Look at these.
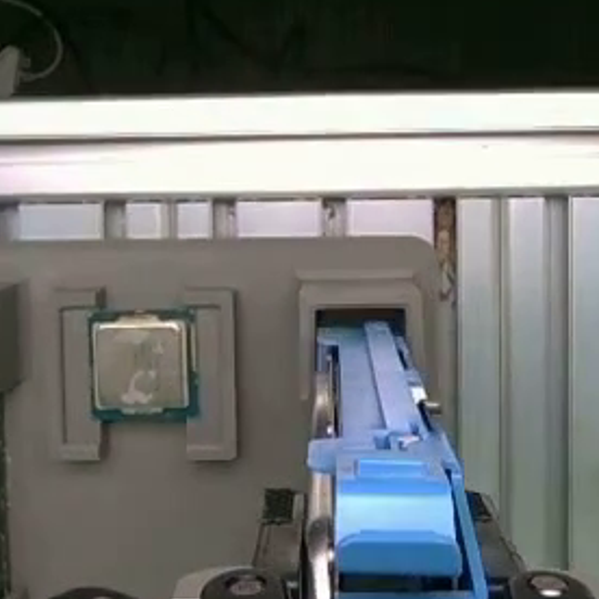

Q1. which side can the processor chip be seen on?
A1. left

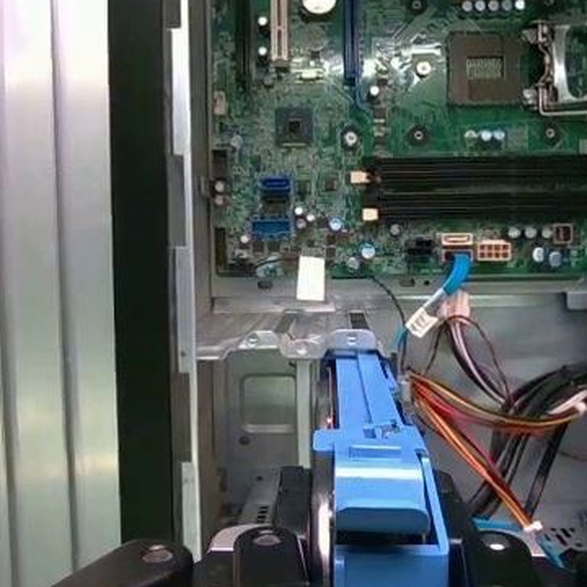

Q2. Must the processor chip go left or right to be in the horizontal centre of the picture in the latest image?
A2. left

